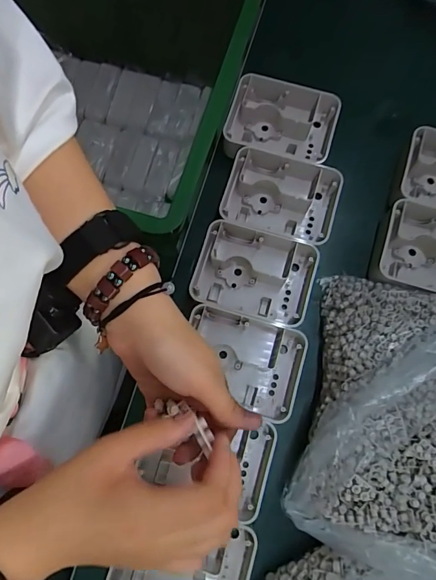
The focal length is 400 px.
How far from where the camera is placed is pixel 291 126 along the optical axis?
50.9cm

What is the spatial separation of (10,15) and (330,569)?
0.49 metres

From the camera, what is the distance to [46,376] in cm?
30.0

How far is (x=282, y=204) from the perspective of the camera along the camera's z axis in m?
0.49

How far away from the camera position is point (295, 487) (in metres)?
0.39

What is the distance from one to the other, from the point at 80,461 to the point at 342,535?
0.847 feet

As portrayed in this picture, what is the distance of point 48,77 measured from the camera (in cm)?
25.9

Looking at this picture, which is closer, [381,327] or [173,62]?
[381,327]

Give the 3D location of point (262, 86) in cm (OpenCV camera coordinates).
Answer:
(5.7, -25.8, 51.3)

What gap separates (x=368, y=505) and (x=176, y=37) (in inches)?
32.46

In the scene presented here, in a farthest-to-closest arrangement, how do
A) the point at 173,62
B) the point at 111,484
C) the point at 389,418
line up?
the point at 173,62, the point at 389,418, the point at 111,484

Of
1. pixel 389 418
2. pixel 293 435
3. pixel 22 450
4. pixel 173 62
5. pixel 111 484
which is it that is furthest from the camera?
pixel 173 62

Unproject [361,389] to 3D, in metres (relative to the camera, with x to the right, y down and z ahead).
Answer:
(0.135, 0.094, 0.380)

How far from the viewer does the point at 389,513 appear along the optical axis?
1.194ft

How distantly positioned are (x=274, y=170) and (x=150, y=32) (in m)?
0.48

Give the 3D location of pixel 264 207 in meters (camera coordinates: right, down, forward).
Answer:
(0.058, -0.102, 0.500)

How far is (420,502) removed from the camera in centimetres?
37.0

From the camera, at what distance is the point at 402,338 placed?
0.38 meters

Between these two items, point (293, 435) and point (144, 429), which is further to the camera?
point (293, 435)

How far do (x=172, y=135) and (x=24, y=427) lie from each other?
2.173ft

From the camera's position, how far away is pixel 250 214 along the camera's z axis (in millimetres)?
494

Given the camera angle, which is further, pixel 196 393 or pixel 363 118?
pixel 363 118

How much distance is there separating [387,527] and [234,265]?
29.9 cm
